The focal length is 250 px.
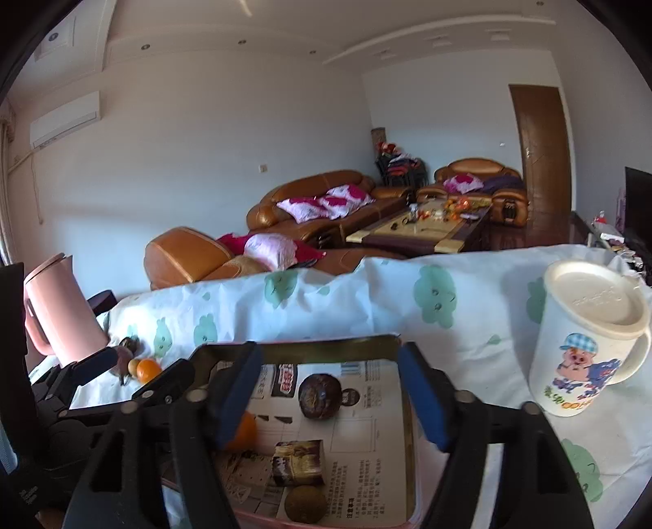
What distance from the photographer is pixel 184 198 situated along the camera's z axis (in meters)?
2.085

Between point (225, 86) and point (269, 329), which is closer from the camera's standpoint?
point (269, 329)

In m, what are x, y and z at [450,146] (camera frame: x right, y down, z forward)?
(1.991, -2.209, 3.340)

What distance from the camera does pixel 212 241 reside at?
1237 mm

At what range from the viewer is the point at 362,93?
12.192ft

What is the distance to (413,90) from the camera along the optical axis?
10.549 feet

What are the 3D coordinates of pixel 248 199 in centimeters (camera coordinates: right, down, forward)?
(-90.5, -91.0, 261.4)

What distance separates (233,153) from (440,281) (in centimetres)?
281.0

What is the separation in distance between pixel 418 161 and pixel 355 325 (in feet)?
13.915

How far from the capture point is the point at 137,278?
6.085 feet

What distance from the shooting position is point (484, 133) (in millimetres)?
2869

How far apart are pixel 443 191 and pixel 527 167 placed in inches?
66.50

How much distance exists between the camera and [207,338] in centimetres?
29.3

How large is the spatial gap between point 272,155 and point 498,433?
10.455 feet

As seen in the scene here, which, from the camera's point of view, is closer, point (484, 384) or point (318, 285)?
point (484, 384)

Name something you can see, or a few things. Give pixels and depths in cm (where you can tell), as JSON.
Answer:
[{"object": "white lidded mug", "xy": [587, 337]}, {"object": "brownish fruit", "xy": [303, 505]}, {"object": "tray", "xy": [407, 427], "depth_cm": 15.5}]

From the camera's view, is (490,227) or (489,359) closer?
(489,359)

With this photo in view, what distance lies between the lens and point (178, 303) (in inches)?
12.71
